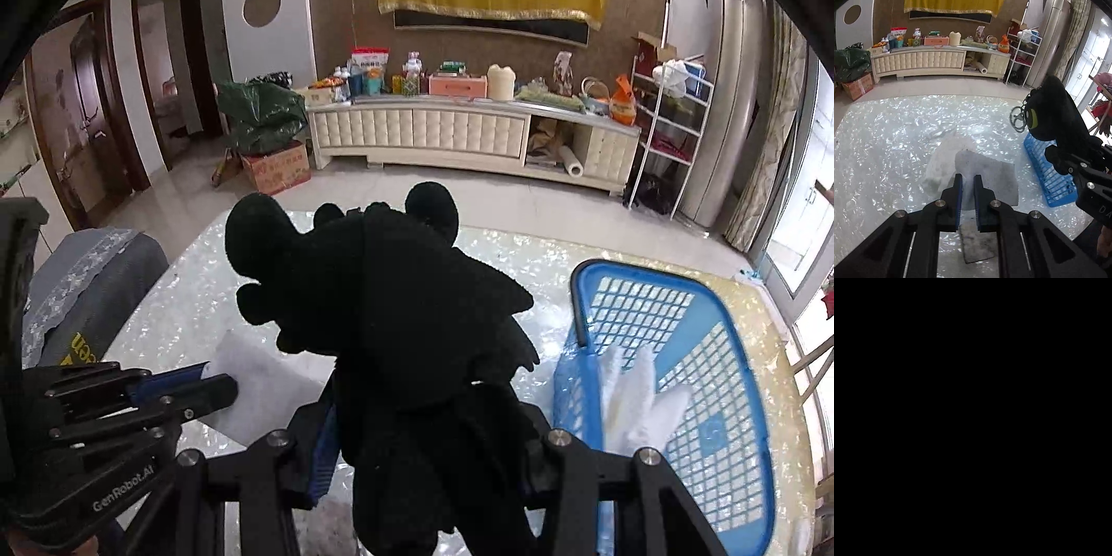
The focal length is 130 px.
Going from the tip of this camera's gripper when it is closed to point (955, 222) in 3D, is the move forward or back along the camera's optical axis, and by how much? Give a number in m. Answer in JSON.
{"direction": "back", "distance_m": 0.067}

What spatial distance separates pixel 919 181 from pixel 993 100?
0.40 m

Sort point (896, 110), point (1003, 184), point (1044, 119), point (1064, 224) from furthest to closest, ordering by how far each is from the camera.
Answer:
point (896, 110)
point (1064, 224)
point (1003, 184)
point (1044, 119)

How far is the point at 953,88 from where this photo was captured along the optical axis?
1284mm

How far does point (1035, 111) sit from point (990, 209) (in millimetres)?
86

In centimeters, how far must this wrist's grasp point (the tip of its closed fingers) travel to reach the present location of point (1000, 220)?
7.2

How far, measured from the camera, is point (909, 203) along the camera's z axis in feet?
0.70

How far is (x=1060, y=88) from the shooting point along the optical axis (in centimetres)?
8.1

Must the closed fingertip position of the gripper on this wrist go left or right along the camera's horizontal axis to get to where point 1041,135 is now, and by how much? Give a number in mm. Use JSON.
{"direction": "right", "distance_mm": 69}

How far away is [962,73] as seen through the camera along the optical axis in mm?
1453

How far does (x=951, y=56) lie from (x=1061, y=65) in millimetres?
1533

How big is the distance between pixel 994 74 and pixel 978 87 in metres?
0.38

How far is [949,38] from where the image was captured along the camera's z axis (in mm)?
1078

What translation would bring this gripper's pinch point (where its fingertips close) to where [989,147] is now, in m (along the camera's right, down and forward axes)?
(0.048, -0.017, 0.213)

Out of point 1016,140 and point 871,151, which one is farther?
point 1016,140

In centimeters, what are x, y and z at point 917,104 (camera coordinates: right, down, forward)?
(-18.3, -11.6, 39.9)

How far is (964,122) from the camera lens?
0.39m

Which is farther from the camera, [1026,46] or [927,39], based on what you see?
[1026,46]

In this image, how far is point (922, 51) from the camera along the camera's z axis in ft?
3.61

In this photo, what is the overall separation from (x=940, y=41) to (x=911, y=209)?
1.46 metres

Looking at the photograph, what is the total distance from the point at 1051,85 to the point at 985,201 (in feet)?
0.33

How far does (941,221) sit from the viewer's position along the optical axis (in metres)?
0.06

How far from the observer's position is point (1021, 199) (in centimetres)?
26.3

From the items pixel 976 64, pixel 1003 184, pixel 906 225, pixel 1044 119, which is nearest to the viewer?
pixel 906 225

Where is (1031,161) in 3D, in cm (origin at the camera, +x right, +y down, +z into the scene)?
(16.3, 6.2, 33.6)

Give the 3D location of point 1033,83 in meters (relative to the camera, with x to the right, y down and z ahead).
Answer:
(0.911, -0.832, 1.672)

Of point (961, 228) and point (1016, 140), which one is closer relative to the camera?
point (961, 228)
